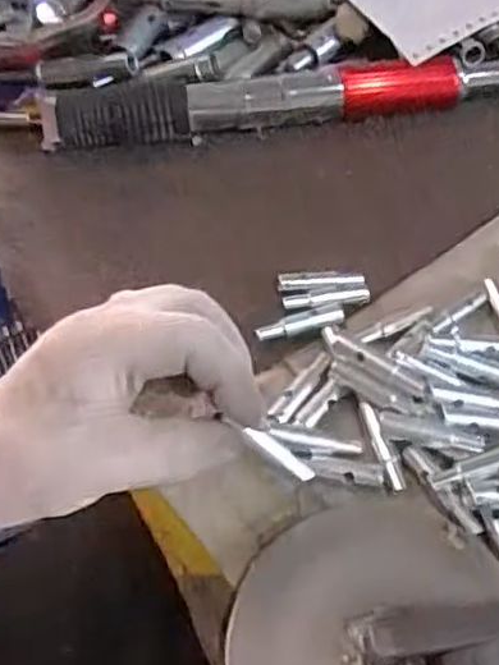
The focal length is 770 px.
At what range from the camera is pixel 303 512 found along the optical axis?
373 mm

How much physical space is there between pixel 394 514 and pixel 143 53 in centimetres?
40.7

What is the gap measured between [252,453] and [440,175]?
350mm

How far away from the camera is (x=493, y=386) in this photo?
403 mm

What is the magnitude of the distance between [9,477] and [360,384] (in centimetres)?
17.6

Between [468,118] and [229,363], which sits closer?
[229,363]

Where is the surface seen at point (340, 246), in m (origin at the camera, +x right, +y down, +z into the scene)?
(0.074, -0.070, 0.614)

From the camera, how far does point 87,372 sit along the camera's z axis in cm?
30.7

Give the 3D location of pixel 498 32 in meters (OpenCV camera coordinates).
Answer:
(0.186, -0.223, 0.546)

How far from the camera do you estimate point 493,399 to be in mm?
398

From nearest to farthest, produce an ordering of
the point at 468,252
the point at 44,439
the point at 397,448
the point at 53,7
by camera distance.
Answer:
1. the point at 44,439
2. the point at 397,448
3. the point at 468,252
4. the point at 53,7

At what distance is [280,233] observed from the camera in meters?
0.597

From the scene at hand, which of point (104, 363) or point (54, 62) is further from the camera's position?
point (54, 62)

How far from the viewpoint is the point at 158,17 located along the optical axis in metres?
0.592

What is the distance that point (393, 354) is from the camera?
15.78 inches

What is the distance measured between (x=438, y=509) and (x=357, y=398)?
0.219 feet

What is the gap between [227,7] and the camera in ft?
1.857

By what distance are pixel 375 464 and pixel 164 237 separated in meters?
0.272

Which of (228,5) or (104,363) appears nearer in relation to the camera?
(104,363)

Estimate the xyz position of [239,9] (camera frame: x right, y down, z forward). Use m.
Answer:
(-0.007, -0.246, 0.565)

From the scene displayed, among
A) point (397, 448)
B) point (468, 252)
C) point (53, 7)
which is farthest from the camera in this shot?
point (53, 7)

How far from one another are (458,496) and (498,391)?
6.5cm

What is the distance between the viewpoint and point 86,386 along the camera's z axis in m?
0.306
